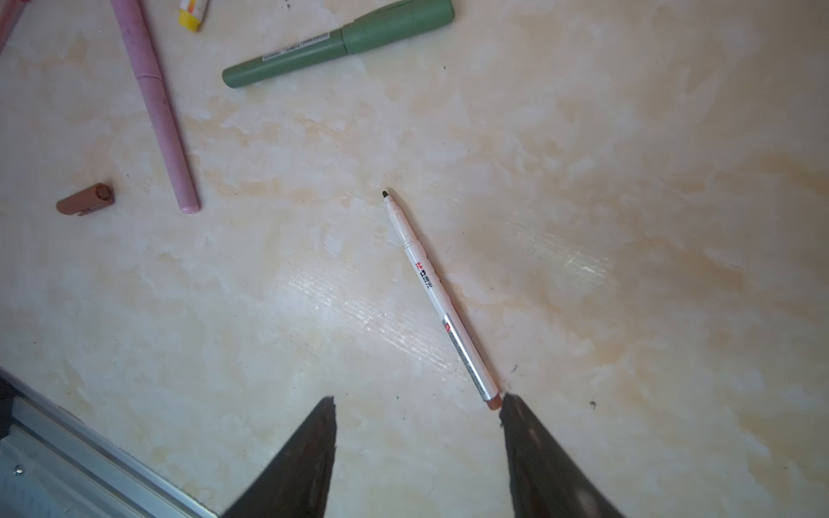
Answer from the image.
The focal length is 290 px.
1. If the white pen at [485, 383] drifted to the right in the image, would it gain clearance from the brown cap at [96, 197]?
yes
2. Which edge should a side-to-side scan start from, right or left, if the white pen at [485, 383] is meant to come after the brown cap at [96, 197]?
left
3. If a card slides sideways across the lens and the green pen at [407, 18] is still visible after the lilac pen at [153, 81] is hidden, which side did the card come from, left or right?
left
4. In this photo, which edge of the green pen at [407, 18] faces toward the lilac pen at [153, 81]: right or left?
left
